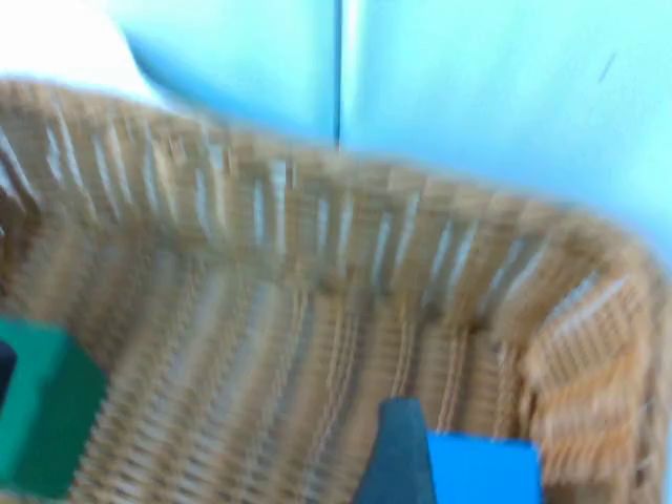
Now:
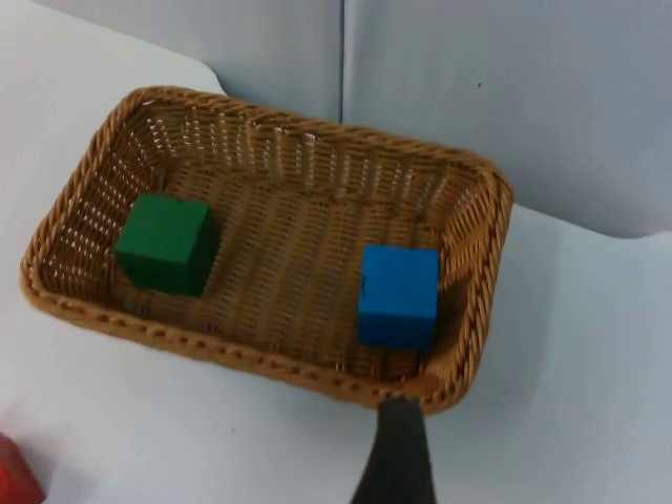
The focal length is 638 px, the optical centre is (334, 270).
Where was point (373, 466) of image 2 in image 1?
on the gripper
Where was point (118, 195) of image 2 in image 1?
out of view
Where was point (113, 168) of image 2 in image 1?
out of view
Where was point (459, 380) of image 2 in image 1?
out of view
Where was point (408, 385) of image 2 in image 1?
out of view
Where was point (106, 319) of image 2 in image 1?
out of view
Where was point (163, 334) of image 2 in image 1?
out of view
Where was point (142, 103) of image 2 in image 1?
out of view
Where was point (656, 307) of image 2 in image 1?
out of view
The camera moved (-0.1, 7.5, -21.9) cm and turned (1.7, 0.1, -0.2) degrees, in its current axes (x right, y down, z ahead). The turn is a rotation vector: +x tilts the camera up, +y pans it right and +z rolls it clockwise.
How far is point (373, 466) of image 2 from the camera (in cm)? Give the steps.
Same point in image 1: it moves with the camera, so can't triangulate
Depth ≈ 9.1 cm
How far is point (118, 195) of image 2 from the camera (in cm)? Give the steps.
Same point in image 1: out of view, so can't triangulate
Depth ≈ 47.1 cm
